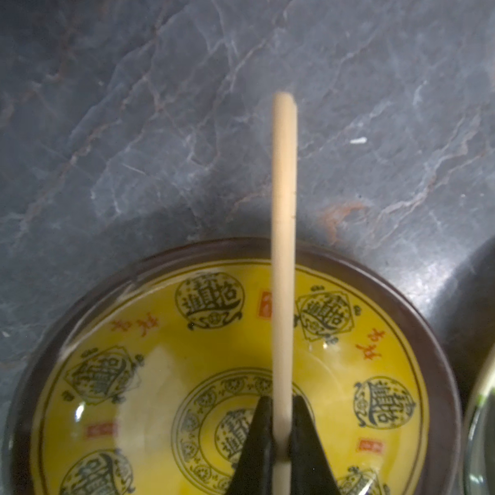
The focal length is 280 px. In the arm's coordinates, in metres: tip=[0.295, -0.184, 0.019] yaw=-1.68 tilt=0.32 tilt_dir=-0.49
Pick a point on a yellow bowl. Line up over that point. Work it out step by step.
Yellow bowl: pixel (160, 342)
Where the gripper would land: (276, 383)
Error right in the picture ≈ -0.041 m
Error up in the picture ≈ 0.022 m
Picture right, in the arm's axes = (cos(yaw), sin(yaw)) = (cos(-1.68), sin(-1.68)) = (-0.109, -0.994)
Picture up, in the arm's axes = (-sin(yaw), cos(yaw)) = (0.994, -0.109)
Move = error right · picture right + error up · picture up = -0.041 · (-0.109, -0.994) + 0.022 · (0.994, -0.109) = (0.026, 0.038) m
New position = tip + move = (0.295, -0.184) + (0.026, 0.038) = (0.321, -0.146) m
Distance to move = √(0.026² + 0.038²) = 0.046 m
Lined up already (within 0.02 m)? 0.046 ≥ 0.02, so no
